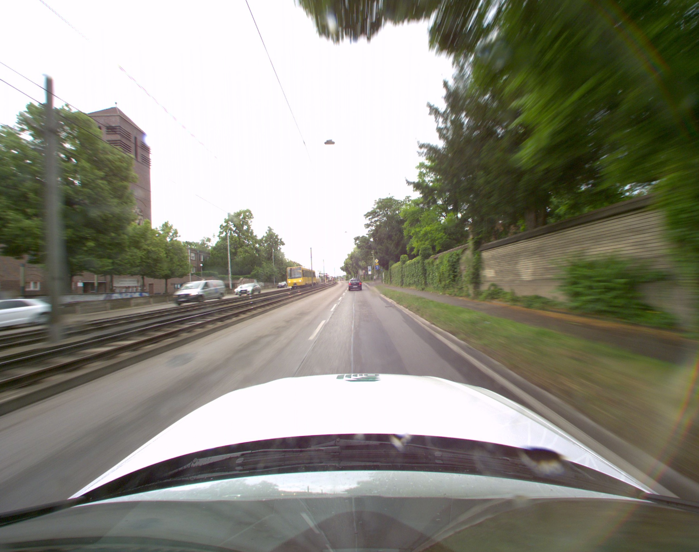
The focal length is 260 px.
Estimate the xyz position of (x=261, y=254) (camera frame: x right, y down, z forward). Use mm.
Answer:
(-23697, -5037, 66537)

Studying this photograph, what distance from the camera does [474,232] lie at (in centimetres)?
1327

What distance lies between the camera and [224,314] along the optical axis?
41.9ft

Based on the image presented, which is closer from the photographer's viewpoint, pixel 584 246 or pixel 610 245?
pixel 610 245

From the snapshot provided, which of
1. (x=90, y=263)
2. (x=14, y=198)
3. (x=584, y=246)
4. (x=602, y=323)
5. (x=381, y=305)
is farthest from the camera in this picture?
(x=90, y=263)

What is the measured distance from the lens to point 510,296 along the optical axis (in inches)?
399

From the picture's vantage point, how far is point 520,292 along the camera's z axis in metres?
9.90

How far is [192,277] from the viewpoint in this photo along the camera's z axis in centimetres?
4988

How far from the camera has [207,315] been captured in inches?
471

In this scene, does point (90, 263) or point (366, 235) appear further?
point (366, 235)

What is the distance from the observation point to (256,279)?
57.7 m

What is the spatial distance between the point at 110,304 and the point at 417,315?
2307 centimetres

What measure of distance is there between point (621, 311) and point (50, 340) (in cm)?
1483

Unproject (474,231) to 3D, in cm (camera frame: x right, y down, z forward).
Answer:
(612, -214, 1331)

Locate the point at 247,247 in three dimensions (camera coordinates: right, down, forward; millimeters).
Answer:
(-26538, -6617, 64766)

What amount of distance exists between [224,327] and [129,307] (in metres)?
19.0

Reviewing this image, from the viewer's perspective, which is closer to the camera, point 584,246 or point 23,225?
point 584,246

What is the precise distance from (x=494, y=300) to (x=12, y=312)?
71.2 feet

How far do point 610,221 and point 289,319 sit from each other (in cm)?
1018

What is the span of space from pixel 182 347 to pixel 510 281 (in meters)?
11.3

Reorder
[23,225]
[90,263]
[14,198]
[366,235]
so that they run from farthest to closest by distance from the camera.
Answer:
1. [366,235]
2. [90,263]
3. [14,198]
4. [23,225]

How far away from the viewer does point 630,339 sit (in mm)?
4782

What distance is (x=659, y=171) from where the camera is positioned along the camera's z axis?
4421 mm
